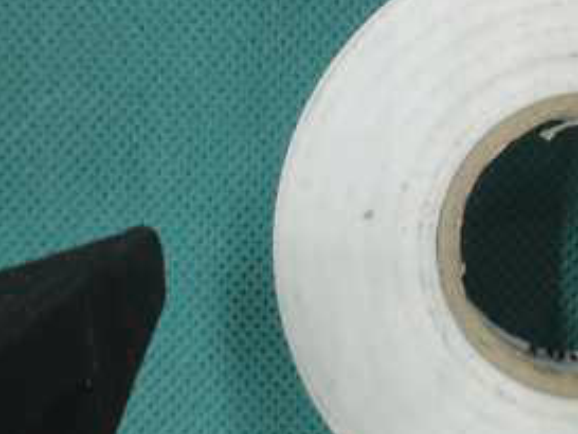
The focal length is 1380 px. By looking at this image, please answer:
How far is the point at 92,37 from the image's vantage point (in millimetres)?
182

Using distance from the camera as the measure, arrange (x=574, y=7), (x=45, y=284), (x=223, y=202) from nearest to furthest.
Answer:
(x=45, y=284) → (x=574, y=7) → (x=223, y=202)

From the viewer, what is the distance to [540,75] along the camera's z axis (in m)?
0.161

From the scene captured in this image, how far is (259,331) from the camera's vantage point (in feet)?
0.599

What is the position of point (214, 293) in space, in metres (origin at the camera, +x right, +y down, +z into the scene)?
(-0.010, 0.010, 0.183)

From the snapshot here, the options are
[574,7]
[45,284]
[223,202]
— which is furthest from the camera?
[223,202]

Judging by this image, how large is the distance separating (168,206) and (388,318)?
0.121 feet

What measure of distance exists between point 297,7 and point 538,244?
0.146 ft

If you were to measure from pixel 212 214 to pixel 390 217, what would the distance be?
0.098 feet

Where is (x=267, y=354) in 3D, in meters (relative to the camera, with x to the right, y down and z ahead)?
(-0.003, 0.018, 0.183)

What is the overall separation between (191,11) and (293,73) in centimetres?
1.6

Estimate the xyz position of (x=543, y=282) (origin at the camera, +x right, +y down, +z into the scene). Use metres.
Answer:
(0.033, 0.009, 0.180)

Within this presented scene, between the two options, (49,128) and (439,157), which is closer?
(439,157)

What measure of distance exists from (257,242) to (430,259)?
2.9 cm

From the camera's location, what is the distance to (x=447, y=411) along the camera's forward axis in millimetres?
163

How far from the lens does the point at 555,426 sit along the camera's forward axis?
0.534 feet

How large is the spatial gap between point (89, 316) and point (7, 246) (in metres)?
0.055

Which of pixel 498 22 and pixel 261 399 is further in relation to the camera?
pixel 261 399

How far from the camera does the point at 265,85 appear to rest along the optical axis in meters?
0.182

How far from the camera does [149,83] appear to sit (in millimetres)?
182

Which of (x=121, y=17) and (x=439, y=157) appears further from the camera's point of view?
(x=121, y=17)

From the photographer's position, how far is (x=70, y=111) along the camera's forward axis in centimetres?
18.3

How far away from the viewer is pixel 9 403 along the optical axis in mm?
113
